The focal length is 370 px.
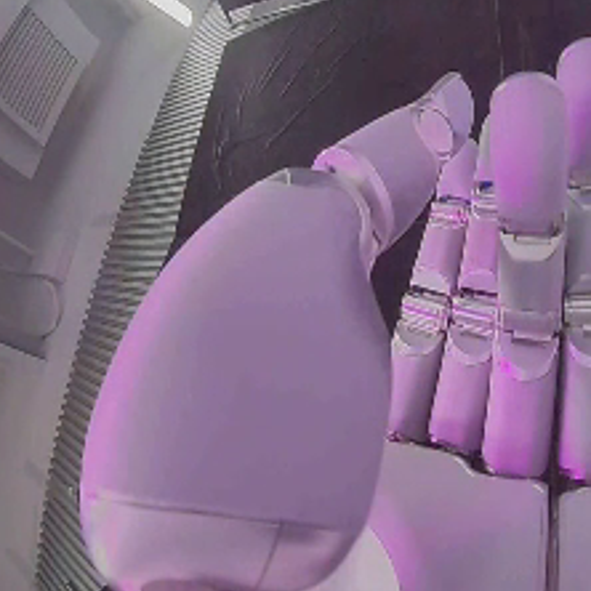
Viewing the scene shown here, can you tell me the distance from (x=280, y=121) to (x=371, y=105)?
0.314 meters

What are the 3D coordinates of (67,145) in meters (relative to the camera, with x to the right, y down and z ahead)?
(-1.295, -0.616, 1.770)

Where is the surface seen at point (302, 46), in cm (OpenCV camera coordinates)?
(0.6, -69.0, 114.3)

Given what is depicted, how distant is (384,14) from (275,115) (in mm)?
436

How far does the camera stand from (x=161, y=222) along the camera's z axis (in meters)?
1.286

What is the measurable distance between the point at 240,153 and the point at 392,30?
1.874 feet

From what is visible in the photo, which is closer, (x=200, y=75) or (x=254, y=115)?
(x=254, y=115)

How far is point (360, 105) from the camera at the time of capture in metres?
0.910

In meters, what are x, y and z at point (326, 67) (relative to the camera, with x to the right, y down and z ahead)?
(0.083, -0.566, 1.035)

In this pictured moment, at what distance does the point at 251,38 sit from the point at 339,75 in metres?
0.592

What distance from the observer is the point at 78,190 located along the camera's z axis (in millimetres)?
1650

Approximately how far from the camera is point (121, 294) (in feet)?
4.197

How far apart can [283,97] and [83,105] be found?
1.472 m

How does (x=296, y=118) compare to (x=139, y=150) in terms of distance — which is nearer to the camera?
(x=296, y=118)

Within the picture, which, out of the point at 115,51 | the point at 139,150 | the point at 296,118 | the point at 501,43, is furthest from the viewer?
the point at 115,51

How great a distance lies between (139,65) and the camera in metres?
1.883

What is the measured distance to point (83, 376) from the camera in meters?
1.257

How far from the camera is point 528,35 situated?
66.3 cm

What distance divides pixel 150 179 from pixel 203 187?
377mm

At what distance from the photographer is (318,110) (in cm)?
99.7

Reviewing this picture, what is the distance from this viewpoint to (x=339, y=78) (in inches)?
38.85

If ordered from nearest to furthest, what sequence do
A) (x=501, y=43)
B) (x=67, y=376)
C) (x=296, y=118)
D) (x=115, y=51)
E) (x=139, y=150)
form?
(x=501, y=43), (x=296, y=118), (x=67, y=376), (x=139, y=150), (x=115, y=51)
